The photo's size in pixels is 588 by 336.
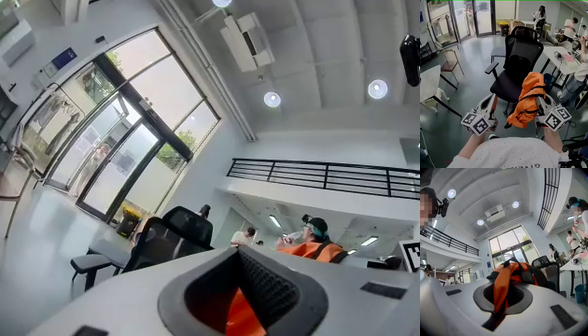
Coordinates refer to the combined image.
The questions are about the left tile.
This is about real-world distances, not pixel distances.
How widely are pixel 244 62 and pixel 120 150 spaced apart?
403.4 centimetres

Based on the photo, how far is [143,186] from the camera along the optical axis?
3.56 m

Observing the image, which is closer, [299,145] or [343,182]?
[343,182]

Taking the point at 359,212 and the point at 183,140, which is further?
the point at 183,140

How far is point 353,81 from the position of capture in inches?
100.00

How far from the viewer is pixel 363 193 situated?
2.01 meters

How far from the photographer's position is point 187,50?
361.1 cm

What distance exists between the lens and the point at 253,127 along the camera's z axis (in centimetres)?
569.7

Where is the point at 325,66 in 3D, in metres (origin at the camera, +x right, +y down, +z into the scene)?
(3.293, -3.191, 2.843)

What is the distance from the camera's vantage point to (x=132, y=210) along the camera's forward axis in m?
3.27

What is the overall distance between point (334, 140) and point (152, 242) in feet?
15.79

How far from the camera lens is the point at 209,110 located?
481.1cm

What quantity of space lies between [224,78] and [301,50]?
2591 millimetres

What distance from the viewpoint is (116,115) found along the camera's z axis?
3006mm

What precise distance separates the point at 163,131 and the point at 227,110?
240.6cm

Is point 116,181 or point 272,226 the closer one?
point 116,181

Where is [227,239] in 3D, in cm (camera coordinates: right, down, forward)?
(60.8, 284.8, 520.6)
